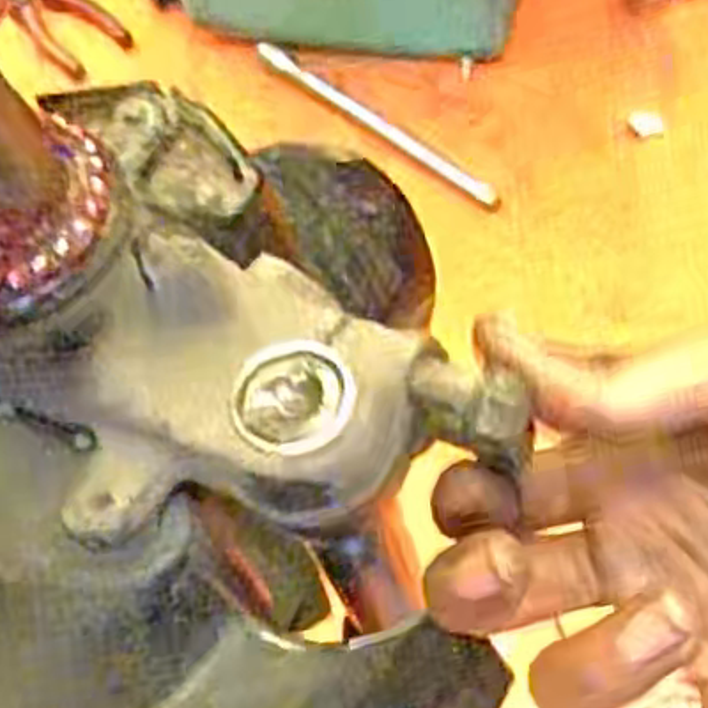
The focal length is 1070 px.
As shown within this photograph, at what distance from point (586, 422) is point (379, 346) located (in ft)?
0.150

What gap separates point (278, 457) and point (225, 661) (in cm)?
6.4

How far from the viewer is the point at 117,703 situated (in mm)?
243

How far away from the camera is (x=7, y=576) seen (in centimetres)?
23.6

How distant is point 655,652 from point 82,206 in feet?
0.461

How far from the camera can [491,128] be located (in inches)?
33.86

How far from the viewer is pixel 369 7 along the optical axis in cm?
87.4

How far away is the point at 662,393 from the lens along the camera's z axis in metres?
0.212

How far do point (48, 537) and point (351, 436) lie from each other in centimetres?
6.9

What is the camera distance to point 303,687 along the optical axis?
0.251m

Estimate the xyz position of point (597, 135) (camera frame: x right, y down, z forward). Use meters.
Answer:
(0.194, -0.174, 0.840)

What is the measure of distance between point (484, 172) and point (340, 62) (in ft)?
0.548

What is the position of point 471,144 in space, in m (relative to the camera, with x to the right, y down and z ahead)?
(0.094, -0.166, 0.847)

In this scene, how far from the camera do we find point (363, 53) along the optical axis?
911mm

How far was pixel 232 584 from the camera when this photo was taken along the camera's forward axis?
0.803 feet

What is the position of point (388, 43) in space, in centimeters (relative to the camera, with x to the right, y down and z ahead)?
(3.0, -25.7, 89.8)

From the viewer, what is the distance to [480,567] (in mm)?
200

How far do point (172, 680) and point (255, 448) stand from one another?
6.7cm
